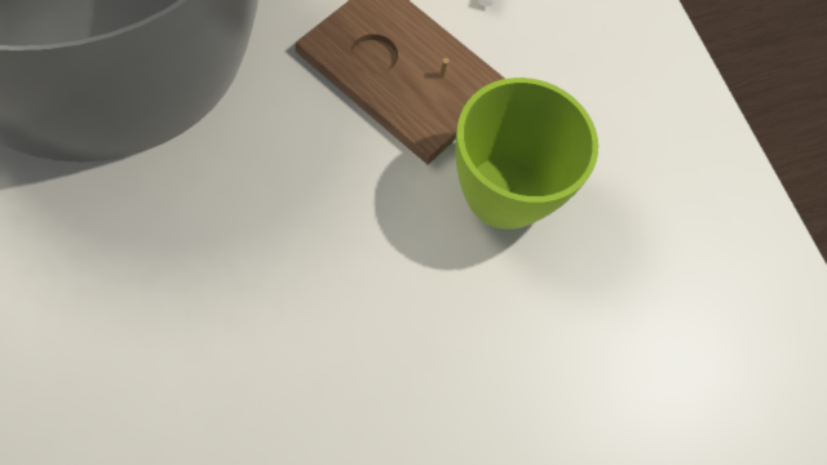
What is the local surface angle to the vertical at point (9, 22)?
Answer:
90 deg
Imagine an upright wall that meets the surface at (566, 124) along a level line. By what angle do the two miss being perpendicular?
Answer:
82 deg
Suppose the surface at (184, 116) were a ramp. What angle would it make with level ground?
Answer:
78 deg
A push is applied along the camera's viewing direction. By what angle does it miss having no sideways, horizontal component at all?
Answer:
25 deg
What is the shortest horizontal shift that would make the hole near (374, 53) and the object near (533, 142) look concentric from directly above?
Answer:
13 centimeters
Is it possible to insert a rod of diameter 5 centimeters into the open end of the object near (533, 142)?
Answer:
yes
